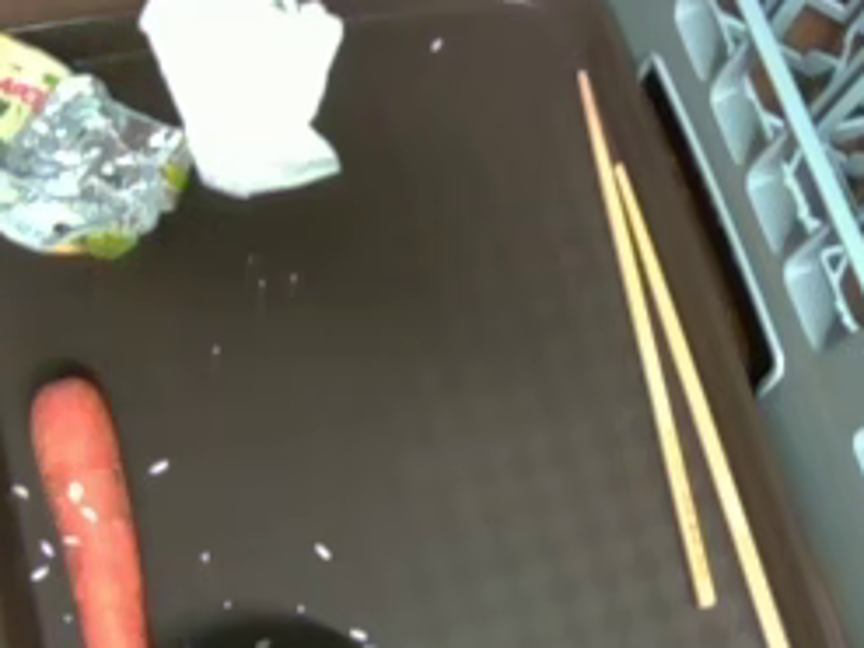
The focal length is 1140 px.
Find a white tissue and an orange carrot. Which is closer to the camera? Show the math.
White tissue: pixel (243, 40), depth: about 45.6 cm
Orange carrot: pixel (71, 425), depth: about 40.0 cm
Depths: 40.0 < 45.6
Closer to the camera: orange carrot
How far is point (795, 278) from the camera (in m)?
0.438
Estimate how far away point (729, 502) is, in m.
0.463
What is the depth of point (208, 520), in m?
0.425
